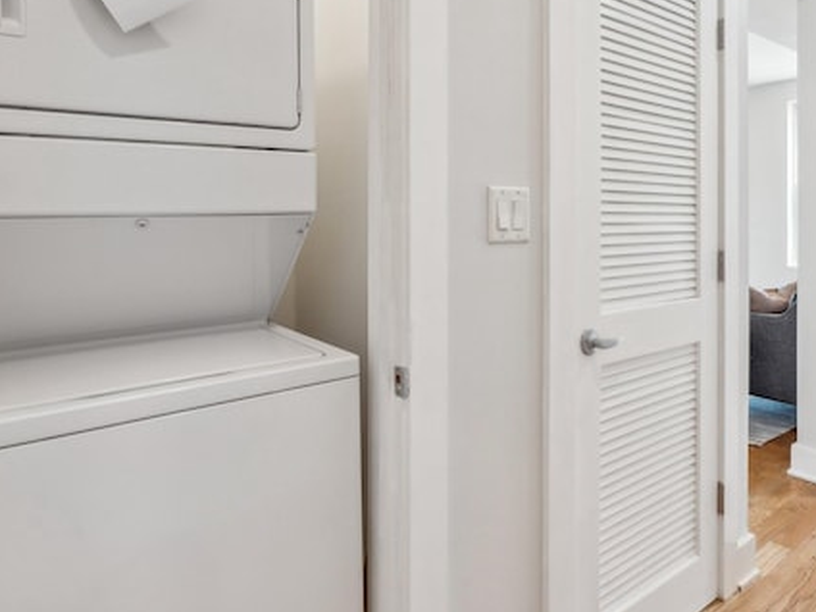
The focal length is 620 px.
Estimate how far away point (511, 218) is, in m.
1.327
